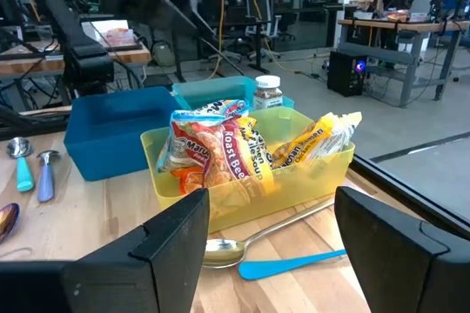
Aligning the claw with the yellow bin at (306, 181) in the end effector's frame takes 6 centimetres right and 10 centimetres down.
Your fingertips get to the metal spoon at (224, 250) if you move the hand 4 centimetres left, 13 centimetres down and 14 centimetres forward.
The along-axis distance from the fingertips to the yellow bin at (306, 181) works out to 22 centimetres.
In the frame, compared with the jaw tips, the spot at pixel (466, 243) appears lower.
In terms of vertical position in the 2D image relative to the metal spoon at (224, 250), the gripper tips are further up.
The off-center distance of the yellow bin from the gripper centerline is 6 centimetres right.
